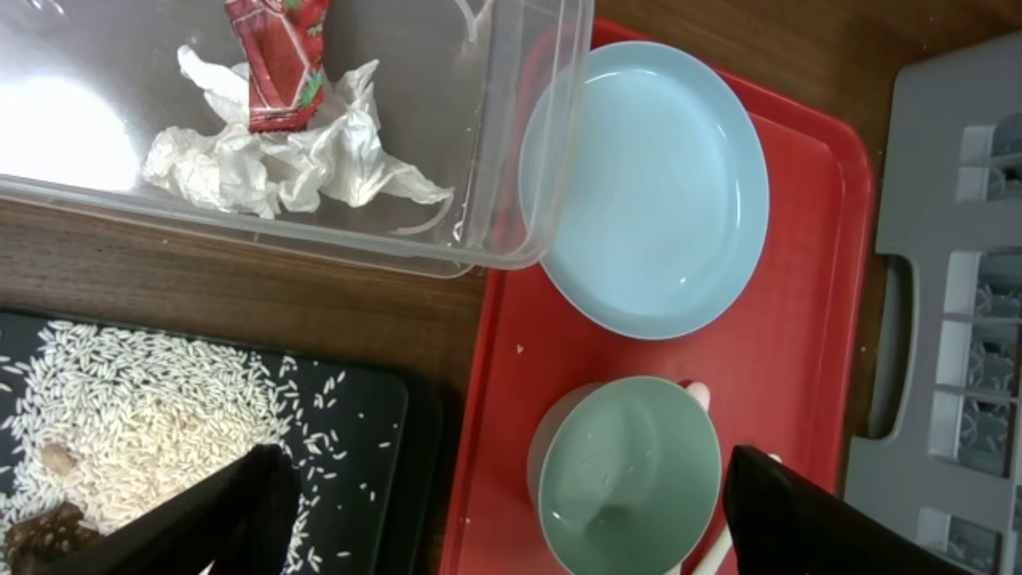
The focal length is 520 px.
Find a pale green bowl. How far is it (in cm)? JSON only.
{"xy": [626, 486], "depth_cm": 33.4}
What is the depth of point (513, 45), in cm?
30.1
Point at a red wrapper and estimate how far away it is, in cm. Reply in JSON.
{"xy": [278, 24], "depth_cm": 22.7}
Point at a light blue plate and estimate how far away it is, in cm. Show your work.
Pixel: (650, 261)
Opposite edges: (634, 336), (697, 60)
Span in the image = √((697 - 634)² + (336 - 60)²) = 283 px
Physical span ≈ 18.2 cm
Depth = focal length × physical span / span in the image = 520 × 18.2 / 283 = 33.4 cm
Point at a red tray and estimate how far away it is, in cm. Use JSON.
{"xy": [768, 356], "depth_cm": 38.3}
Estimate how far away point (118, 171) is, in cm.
23.8
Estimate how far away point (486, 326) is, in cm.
29.8
